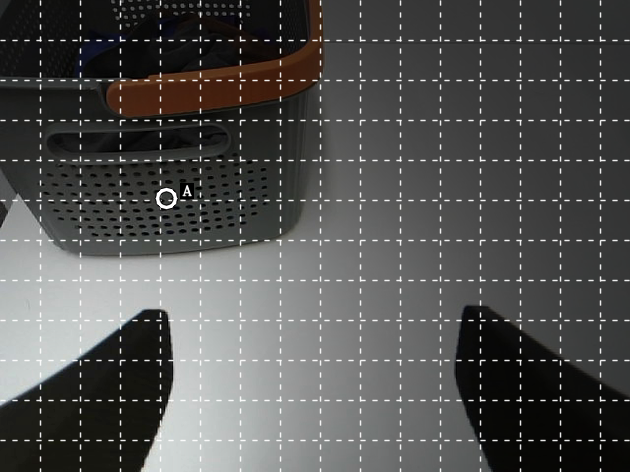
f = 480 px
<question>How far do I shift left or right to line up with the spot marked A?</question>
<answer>Left by 11.0 cm</answer>
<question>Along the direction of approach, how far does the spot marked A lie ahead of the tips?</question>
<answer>Approx. 25.9 cm</answer>
